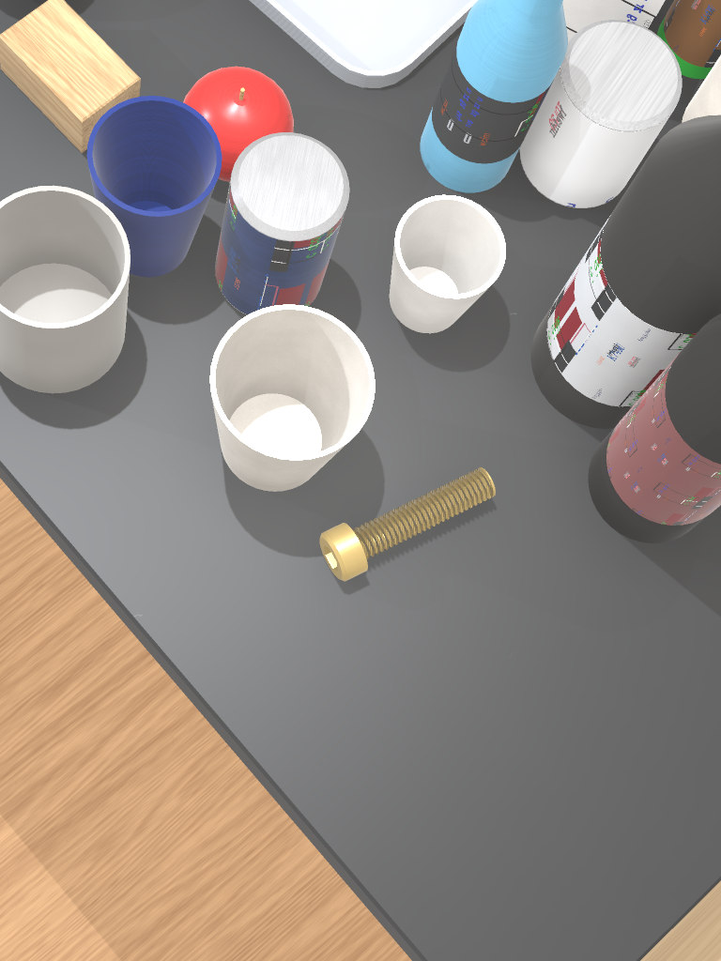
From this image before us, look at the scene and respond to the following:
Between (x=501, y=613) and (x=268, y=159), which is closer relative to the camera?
(x=268, y=159)

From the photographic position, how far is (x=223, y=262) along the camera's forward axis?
1048 millimetres

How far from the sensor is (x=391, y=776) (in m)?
1.013

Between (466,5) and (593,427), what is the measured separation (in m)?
0.291

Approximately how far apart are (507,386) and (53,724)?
0.977 metres

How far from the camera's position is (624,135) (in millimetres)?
1045

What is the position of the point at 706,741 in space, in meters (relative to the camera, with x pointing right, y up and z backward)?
(0.203, -0.153, -1.047)

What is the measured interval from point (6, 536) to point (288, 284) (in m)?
1.019

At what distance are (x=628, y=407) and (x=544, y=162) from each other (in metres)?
0.167

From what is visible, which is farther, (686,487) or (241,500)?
(241,500)

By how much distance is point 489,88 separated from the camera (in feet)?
3.329

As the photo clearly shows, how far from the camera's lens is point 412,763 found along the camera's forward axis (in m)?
1.017

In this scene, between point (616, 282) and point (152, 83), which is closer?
point (616, 282)

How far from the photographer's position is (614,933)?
39.58 inches

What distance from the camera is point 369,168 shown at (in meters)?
1.127

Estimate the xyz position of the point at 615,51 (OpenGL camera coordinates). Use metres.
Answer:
(0.150, 0.253, -1.051)

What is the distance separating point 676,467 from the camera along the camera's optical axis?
0.965m
